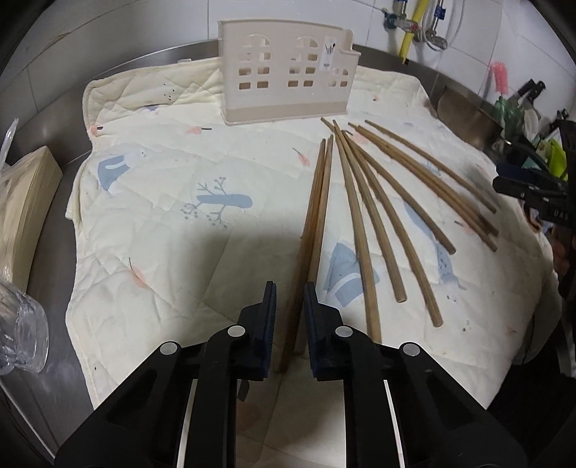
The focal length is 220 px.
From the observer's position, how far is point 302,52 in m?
0.200

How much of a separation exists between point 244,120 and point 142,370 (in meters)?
0.283

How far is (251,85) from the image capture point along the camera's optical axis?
0.221m

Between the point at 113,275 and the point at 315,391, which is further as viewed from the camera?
the point at 113,275

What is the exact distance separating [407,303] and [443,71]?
728 millimetres

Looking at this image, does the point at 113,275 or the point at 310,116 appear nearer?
the point at 113,275

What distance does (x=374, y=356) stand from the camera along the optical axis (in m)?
0.063

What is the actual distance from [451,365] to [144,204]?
0.927 ft

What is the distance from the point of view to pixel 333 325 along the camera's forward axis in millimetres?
85

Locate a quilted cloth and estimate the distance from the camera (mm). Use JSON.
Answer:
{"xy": [162, 223], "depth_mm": 158}

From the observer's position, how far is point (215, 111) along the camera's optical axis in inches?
10.71

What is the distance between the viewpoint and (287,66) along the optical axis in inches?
8.35

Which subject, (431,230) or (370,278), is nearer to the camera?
(370,278)

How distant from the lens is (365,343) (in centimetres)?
6.9

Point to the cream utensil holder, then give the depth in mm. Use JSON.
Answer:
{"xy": [288, 88], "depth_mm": 239}

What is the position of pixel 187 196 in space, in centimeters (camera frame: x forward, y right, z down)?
(17.7, -8.9, -3.2)

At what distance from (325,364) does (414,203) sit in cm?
18.4

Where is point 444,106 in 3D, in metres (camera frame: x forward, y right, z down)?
(0.354, 0.353, -0.289)

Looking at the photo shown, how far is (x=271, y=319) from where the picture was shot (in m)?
0.092
